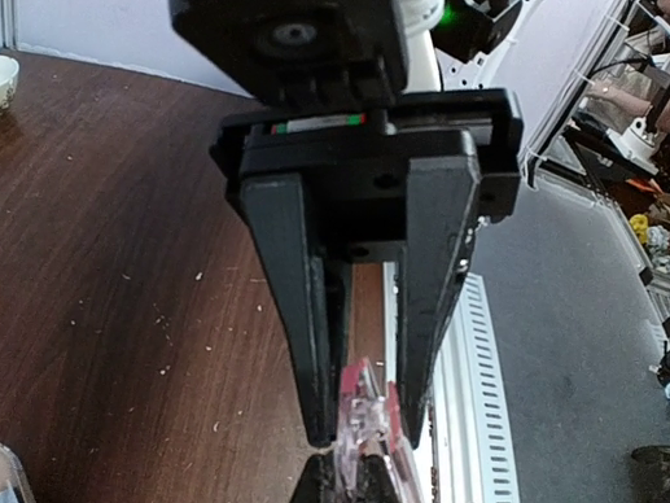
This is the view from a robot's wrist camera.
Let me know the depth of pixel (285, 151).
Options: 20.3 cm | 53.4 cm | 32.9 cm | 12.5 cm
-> 12.5 cm
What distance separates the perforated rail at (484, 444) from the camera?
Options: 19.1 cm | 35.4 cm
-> 35.4 cm
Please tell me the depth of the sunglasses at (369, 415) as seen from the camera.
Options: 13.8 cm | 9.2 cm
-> 9.2 cm
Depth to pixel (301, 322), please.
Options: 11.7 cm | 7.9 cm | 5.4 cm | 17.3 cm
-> 11.7 cm
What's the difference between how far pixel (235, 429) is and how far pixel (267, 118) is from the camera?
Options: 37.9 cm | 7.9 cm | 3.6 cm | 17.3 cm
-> 17.3 cm
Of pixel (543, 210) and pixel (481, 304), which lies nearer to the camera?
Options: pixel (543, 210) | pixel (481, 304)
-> pixel (481, 304)
